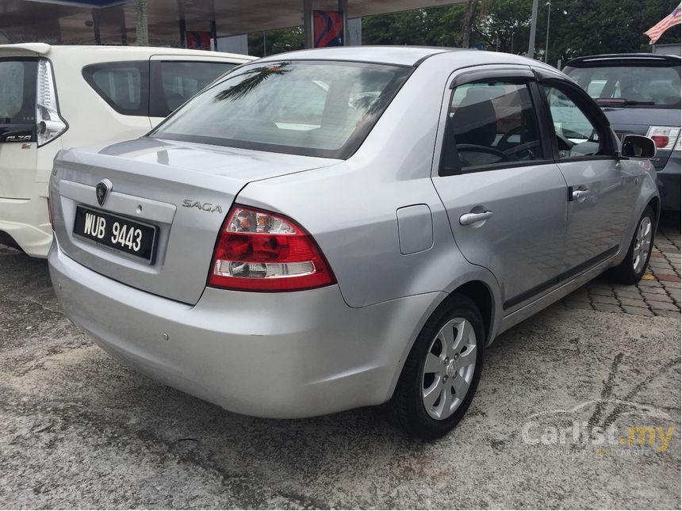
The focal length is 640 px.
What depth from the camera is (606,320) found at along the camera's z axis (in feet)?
13.9

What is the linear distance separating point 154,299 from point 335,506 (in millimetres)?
1017

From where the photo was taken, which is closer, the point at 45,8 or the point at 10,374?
the point at 10,374

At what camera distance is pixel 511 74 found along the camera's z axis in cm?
326

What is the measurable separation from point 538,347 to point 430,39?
58.0m

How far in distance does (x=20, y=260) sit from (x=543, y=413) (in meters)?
4.56

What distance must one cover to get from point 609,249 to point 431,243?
225cm

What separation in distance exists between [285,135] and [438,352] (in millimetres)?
1128

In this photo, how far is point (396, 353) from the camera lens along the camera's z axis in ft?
7.82

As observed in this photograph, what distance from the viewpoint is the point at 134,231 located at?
2.38 metres

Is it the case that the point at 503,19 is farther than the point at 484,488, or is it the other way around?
the point at 503,19

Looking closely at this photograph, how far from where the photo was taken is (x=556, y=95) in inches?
150

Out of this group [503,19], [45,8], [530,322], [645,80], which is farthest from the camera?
[503,19]

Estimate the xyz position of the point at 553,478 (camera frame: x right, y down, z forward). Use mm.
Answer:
(840, 886, 2533)

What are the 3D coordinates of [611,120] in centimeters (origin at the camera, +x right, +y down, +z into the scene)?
(270, -135, 638)

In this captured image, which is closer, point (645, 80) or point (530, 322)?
point (530, 322)

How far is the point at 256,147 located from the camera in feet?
8.78

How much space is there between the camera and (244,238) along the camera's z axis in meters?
2.09

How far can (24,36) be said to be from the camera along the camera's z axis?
32438 millimetres

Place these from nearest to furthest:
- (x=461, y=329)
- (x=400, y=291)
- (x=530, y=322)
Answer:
(x=400, y=291) → (x=461, y=329) → (x=530, y=322)

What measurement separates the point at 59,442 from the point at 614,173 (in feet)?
11.3

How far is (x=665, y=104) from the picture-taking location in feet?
21.2

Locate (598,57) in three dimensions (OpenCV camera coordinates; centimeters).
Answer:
(290, -224, 722)
